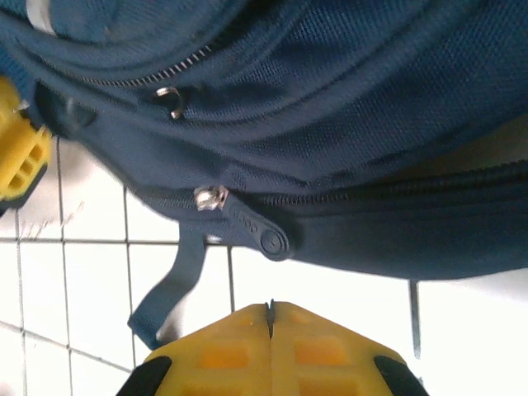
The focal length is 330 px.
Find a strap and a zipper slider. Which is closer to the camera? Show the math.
Strap: at (147, 319), depth ≈ 22.7 cm
Zipper slider: at (204, 194), depth ≈ 14.3 cm
Compare the depths: 14.3 < 22.7
Closer: zipper slider
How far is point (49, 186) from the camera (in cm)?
31.4
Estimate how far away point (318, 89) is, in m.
0.096
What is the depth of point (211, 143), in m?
0.122
